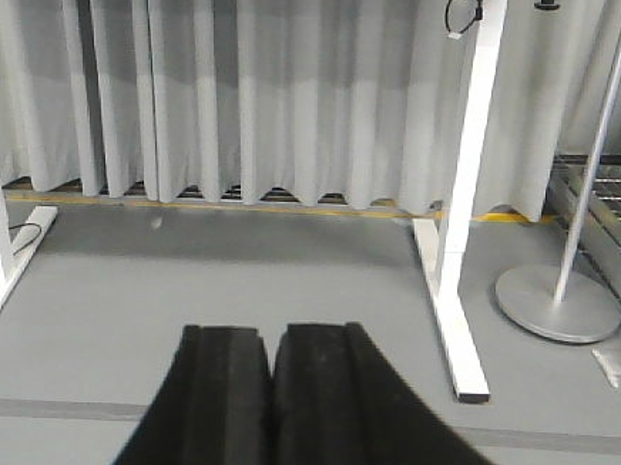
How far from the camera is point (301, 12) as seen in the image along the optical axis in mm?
1767

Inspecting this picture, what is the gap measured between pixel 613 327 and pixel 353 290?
57.6 cm

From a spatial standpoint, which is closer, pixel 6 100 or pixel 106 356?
pixel 106 356

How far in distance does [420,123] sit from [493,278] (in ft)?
1.500

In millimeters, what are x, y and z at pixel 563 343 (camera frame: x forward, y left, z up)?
(1602, -548, -240)

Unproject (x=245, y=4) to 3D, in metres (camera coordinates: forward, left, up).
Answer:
(1.739, 0.163, 0.573)

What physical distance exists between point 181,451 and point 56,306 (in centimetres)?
165.8

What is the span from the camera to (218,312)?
1644 millimetres

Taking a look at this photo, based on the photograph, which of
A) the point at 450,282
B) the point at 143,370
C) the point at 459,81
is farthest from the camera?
the point at 459,81

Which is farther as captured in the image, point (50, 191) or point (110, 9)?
point (50, 191)

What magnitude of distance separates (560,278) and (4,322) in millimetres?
1265

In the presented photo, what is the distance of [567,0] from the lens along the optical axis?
1.751 meters

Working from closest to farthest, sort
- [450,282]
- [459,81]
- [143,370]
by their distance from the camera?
[143,370] < [450,282] < [459,81]

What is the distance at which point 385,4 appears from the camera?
178.0 cm

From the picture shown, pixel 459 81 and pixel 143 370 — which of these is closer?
pixel 143 370

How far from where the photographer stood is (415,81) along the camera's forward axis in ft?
6.159

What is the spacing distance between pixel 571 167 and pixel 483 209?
264mm

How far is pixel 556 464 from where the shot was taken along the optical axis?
4.314ft

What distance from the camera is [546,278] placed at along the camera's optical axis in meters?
1.777

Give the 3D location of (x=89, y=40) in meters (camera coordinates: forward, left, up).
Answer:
(1.813, 0.584, 0.507)

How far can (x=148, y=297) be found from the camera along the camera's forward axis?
167.8cm

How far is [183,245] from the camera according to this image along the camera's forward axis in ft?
6.163

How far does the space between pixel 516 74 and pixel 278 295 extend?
0.860 meters
